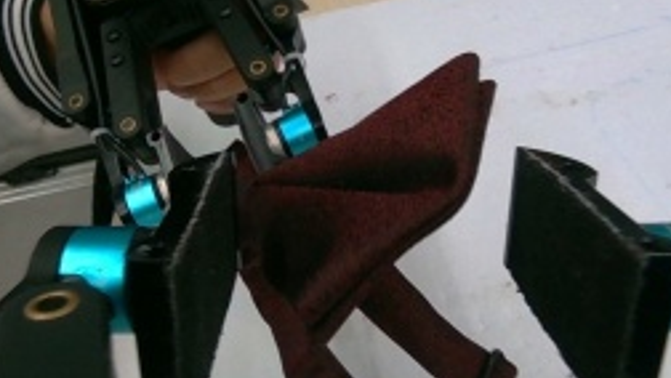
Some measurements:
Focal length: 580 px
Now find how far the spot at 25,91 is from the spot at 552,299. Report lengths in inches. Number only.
12.0
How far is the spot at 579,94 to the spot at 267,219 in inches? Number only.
11.8
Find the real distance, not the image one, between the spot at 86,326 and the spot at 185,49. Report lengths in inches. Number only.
7.0
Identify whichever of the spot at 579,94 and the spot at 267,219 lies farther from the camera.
spot at 579,94
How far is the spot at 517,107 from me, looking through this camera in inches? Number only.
14.7
